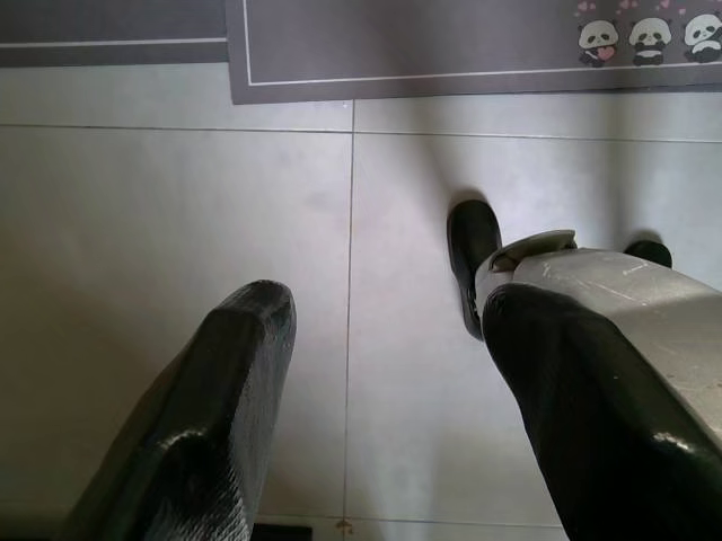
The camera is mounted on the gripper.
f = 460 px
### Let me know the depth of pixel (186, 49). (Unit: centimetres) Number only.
59.5

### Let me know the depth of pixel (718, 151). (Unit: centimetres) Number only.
59.1

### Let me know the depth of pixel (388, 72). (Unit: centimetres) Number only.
58.8

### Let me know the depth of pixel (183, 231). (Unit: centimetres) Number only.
64.5

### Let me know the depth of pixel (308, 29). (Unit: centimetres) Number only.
58.2

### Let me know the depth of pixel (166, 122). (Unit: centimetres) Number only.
61.6

